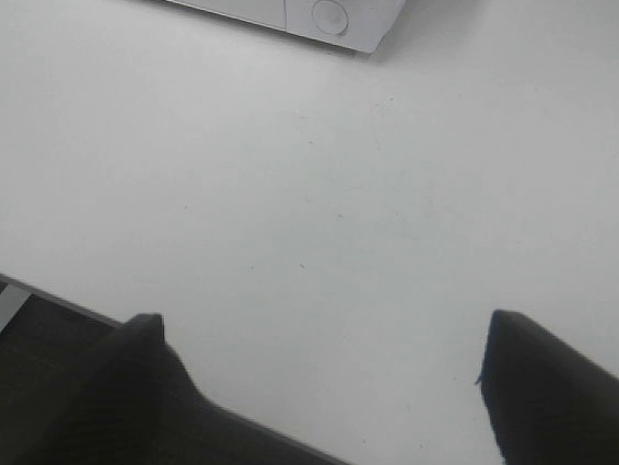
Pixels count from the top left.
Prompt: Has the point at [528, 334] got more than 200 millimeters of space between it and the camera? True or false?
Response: false

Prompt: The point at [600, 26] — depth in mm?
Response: 571

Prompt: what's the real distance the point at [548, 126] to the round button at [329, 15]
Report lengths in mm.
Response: 224

